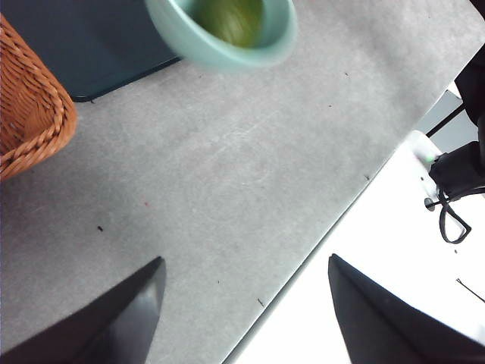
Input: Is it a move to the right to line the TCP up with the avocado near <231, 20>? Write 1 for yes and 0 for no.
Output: 0
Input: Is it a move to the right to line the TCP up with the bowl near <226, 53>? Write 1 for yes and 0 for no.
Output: 0
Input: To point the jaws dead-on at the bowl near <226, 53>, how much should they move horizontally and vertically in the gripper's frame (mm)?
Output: 15 mm to the left / 71 mm up
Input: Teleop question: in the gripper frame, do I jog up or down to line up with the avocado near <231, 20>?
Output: up
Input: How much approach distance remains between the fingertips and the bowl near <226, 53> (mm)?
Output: 143 mm
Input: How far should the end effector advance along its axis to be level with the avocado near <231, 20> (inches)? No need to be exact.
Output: 8 in
